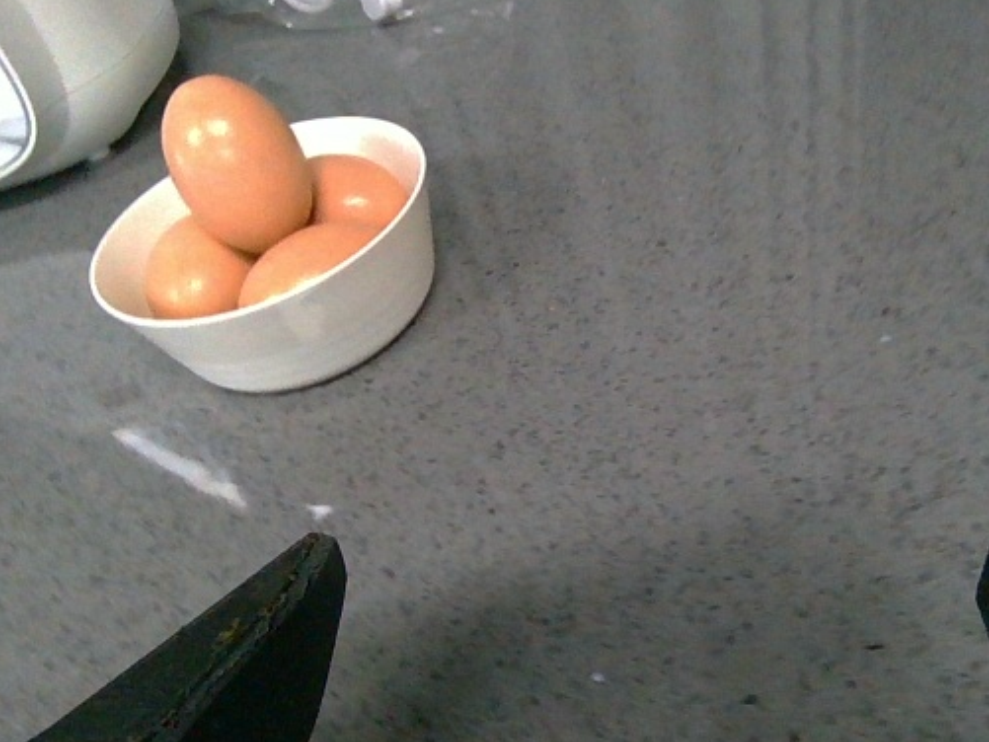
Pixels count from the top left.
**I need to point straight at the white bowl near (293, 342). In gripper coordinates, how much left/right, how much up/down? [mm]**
The gripper should go 99mm left and 42mm down.

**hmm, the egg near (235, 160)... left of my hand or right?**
The answer is left.

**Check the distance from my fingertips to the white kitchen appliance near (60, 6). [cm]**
Close to 43.6cm.

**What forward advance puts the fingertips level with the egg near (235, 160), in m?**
Estimated 0.173m.

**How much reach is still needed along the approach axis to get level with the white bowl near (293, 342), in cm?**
14.3cm along the approach axis.

